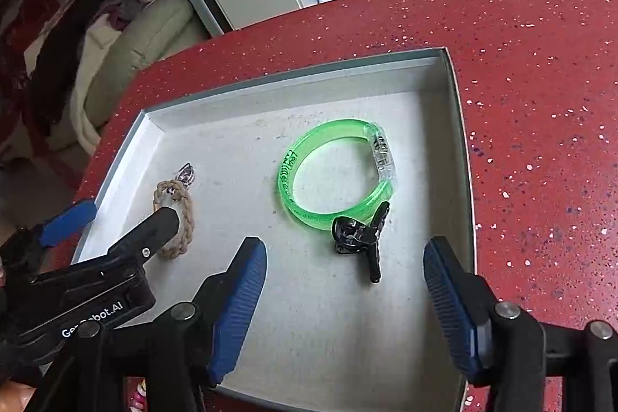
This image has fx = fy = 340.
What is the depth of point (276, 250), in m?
0.200
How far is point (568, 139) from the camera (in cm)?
18.1
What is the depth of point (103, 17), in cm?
85.2
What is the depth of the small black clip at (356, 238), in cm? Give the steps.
Physical span ~ 2.3 cm
Opposite edges: (333, 236), (377, 241)
Apparent span = sqrt((377 - 333)**2 + (241 - 236)**2) = 44 px
Depth = focal length * physical span / apparent span = 340 * 2.3 / 44 = 17.8 cm
